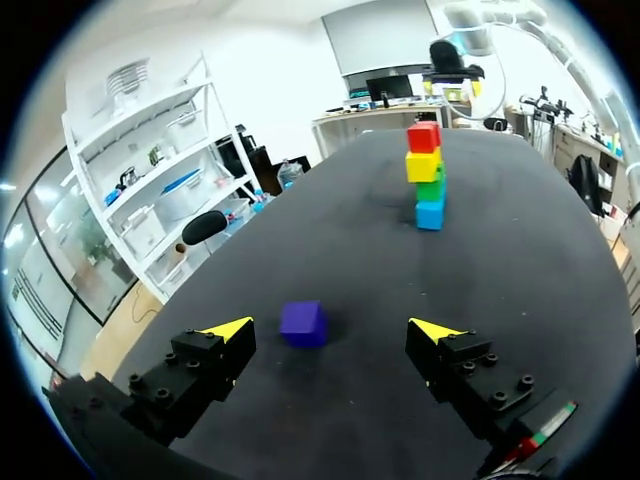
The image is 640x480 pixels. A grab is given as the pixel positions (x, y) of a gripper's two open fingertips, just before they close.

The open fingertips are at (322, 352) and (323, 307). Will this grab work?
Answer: Yes

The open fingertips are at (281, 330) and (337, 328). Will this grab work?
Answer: Yes

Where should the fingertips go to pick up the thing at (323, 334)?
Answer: [[297, 364], [318, 300]]

